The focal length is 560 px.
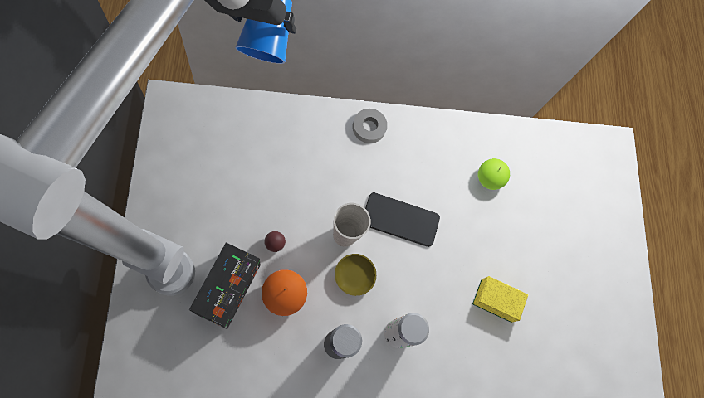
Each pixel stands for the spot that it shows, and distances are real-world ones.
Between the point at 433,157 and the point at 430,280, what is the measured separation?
25.9cm

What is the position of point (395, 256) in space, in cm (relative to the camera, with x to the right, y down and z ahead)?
(8.6, 11.3, 109.5)

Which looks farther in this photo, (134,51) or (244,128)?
(244,128)

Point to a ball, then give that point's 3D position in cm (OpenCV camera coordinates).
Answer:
(275, 241), at (-14.2, 7.9, 103.3)

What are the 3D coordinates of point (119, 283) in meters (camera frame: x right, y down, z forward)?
(-0.422, 0.155, 1.013)

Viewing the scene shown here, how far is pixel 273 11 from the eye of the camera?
76.7 centimetres

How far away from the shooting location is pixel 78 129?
18.61 inches

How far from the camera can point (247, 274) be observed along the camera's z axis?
979mm

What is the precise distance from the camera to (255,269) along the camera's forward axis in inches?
39.51

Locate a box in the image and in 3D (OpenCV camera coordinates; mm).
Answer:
[226, 285], at (-219, 151, 969)

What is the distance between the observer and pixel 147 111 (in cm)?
111.6

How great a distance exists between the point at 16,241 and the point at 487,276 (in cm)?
78.1

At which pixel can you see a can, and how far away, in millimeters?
(343, 342), 903 millimeters

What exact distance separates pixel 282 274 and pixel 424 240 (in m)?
0.295

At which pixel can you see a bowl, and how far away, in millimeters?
[355,274], 1070 millimeters

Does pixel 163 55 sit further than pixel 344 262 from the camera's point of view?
Yes

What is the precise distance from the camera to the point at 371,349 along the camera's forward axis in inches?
40.81

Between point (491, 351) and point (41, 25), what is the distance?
2.994 ft

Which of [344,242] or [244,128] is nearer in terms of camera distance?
[344,242]

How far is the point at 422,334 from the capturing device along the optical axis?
92.3 cm

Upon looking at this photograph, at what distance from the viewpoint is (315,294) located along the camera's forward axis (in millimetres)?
1053
